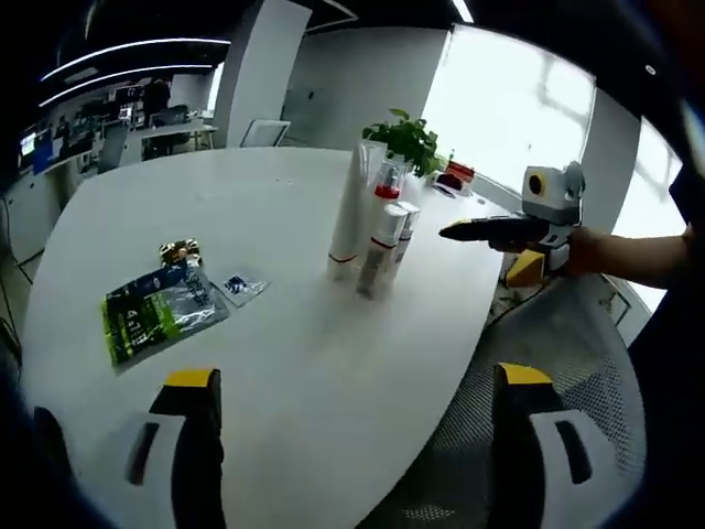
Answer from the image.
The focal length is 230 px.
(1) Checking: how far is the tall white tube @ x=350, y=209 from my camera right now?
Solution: Roughly 267 millimeters from the viewpoint.
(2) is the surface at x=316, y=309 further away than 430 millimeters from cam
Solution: No
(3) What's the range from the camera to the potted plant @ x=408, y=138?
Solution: The camera is 918 millimeters from the potted plant @ x=408, y=138.
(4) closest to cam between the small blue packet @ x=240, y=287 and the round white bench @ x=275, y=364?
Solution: The round white bench is the nearer one.
